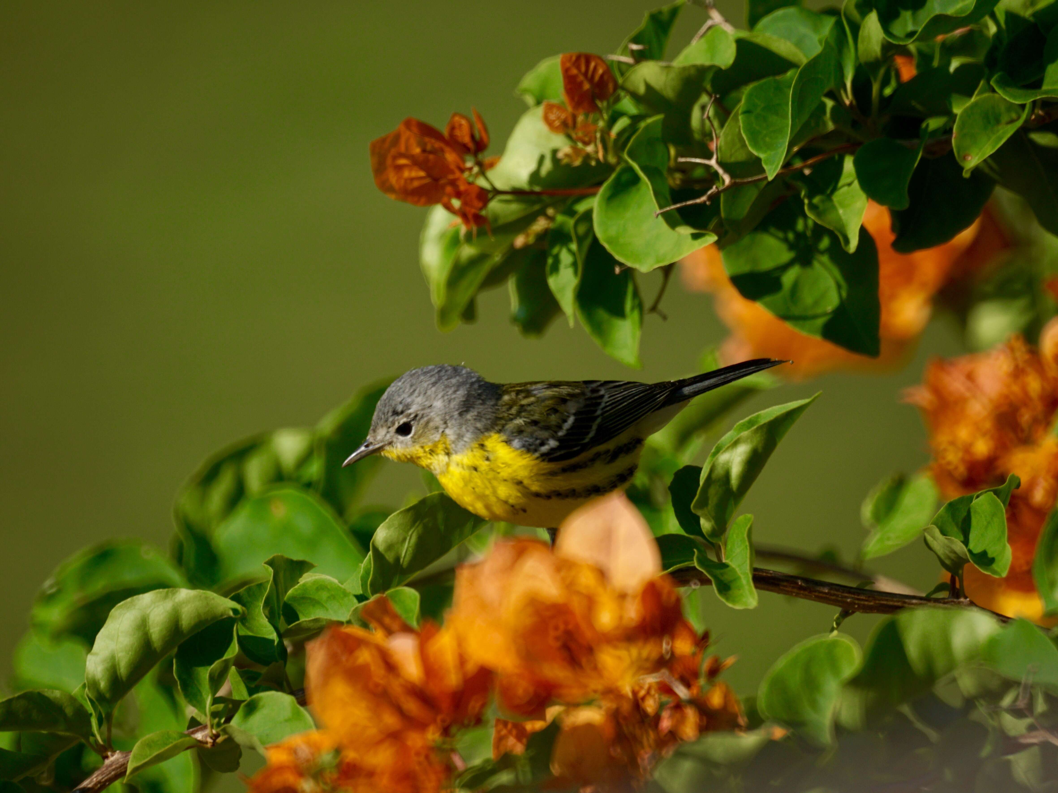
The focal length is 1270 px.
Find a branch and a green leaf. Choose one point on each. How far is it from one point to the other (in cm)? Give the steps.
Branch: at (835, 592), depth ~ 31.6 cm
Green leaf: at (809, 277), depth ~ 37.3 cm
Offset in the image plane ~ 8.4 cm
Depth offset = 37.3 - 31.6 = 5.7 cm
Distance = sqrt(offset in the image plane**2 + depth offset**2) = sqrt(8.4**2 + 5.7**2) = 10.2 cm
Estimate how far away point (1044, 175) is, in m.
0.356
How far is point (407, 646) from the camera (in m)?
0.305
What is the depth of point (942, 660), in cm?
28.9
